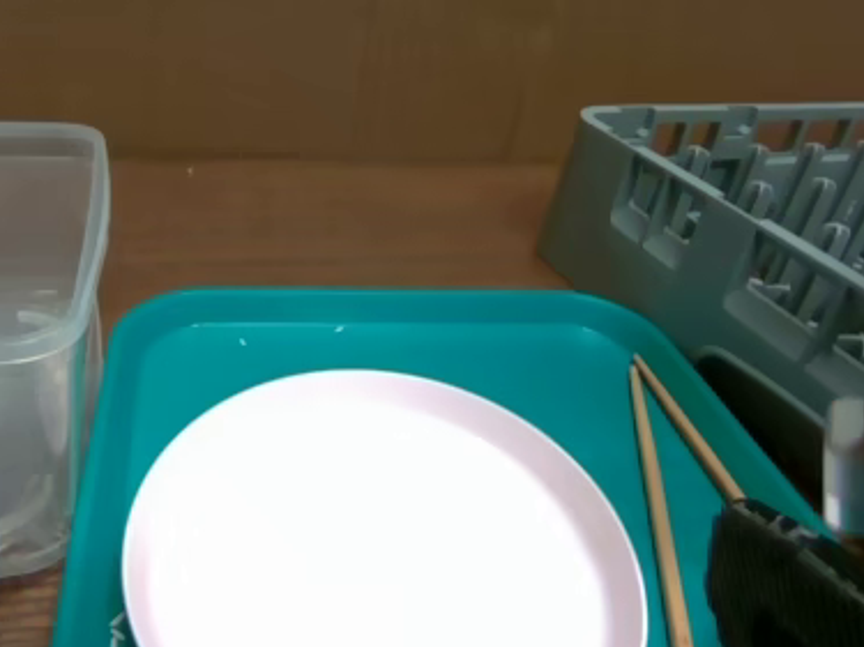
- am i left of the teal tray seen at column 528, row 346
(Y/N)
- Y
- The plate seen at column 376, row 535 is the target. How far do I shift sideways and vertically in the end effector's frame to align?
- Right: 0.01 m and down: 0.15 m.
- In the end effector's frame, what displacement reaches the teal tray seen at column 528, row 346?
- Right: 0.10 m, down: 0.15 m and forward: 0.29 m.
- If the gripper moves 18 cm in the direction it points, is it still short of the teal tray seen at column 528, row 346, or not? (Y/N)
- Y
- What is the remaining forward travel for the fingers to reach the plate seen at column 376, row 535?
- Approximately 0.15 m.
